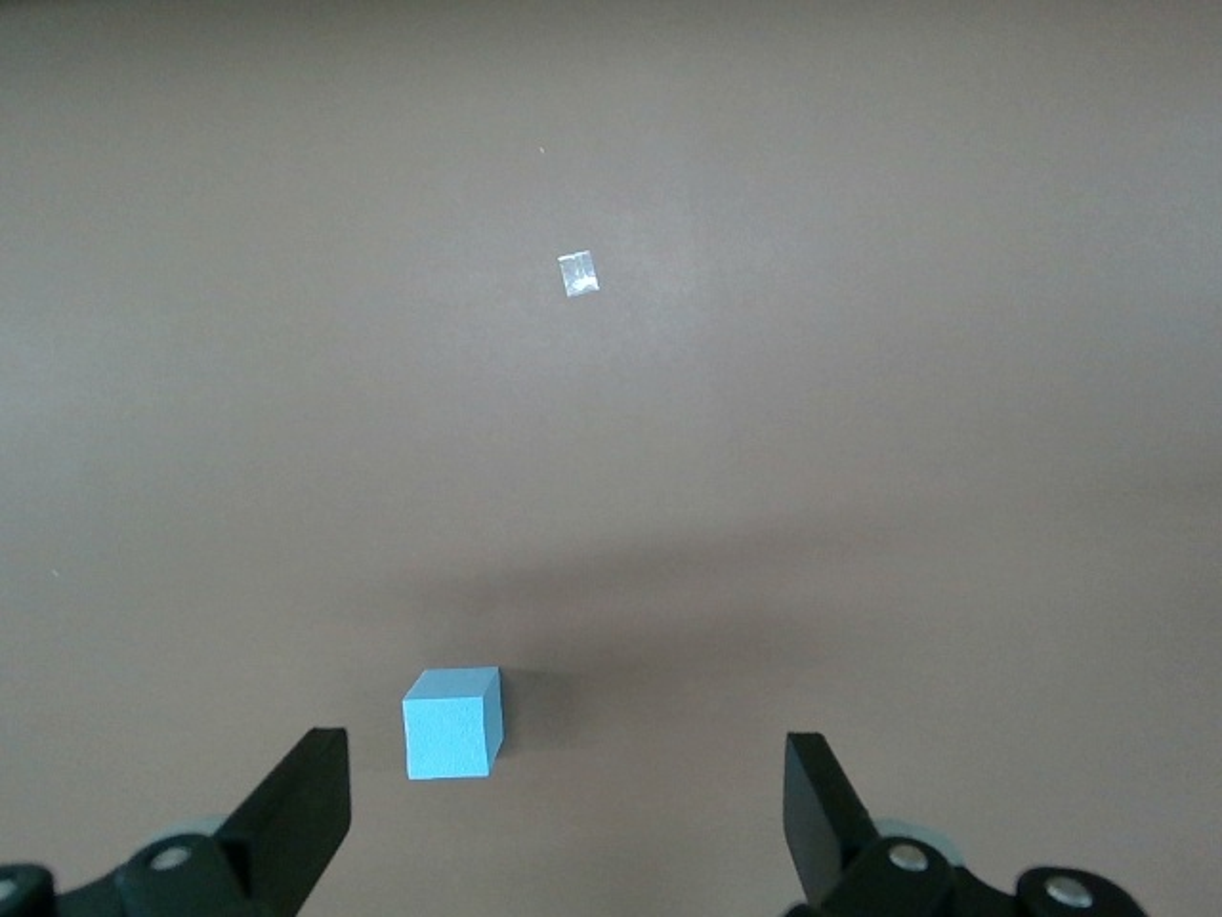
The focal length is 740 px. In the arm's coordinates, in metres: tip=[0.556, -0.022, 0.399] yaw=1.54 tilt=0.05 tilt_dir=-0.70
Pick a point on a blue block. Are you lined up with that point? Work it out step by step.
Blue block: at (451, 705)
Going straight down, the gripper lands at: (619, 482)
Offset right in the image: about -0.120 m
Offset up in the image: about -0.151 m
Image right, in the arm's axes = (cos(yaw), sin(yaw)) = (cos(1.54), sin(1.54)) = (0.031, 1.000)
Image up, in the arm's axes = (-sin(yaw), cos(yaw)) = (-1.000, 0.031)
Move = offset right * image right + offset up * image up = -0.120 * (0.031, 1.000) + (-0.151) * (-1.000, 0.031) = (0.147, -0.125) m
New position = tip + move = (0.556, -0.022) + (0.147, -0.125) = (0.703, -0.147) m
Distance to move = sqrt(0.147^2 + (-0.125)^2) = 0.193 m
Lined up (within 0.02 m)? 0.193 >= 0.02, so no
